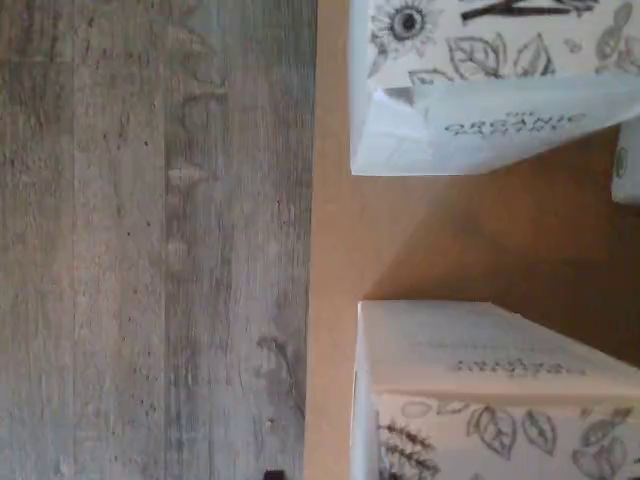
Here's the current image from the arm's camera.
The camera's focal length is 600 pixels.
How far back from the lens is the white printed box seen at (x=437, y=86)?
Around 11cm
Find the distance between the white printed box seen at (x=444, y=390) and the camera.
Around 12cm
